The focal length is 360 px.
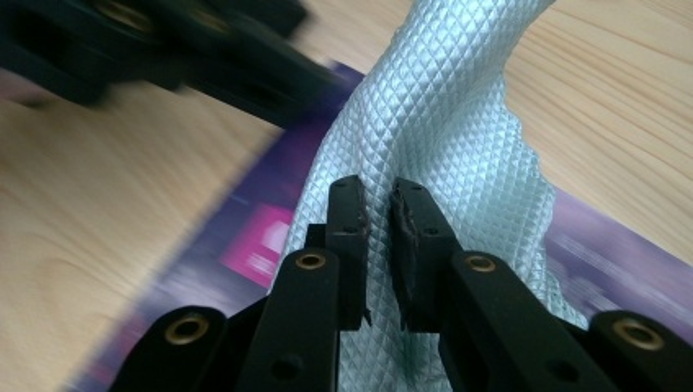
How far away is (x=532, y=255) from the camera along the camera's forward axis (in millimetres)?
96

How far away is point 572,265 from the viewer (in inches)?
4.61

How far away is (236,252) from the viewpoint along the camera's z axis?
125 mm

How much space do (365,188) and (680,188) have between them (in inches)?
4.50

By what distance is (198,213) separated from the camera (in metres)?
0.131

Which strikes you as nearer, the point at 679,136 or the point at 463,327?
the point at 463,327

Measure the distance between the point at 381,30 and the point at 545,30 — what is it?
64 millimetres

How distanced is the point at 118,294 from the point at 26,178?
0.063 meters

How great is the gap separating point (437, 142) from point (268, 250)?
6.7 centimetres

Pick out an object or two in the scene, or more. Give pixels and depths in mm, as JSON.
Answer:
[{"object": "cloth", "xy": [450, 98], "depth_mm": 88}, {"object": "magazine", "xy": [613, 262], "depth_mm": 117}]

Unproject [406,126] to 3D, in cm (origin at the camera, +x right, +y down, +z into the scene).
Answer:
(1.5, -1.7, 8.7)

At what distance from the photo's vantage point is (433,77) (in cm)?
8.3

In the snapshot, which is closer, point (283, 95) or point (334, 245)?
point (334, 245)

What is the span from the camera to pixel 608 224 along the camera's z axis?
0.120 meters

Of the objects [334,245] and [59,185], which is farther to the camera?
[59,185]

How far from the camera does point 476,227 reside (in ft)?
0.323

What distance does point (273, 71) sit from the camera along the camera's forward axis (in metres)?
0.103

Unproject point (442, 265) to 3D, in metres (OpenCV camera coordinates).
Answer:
(0.019, 0.014, 0.071)
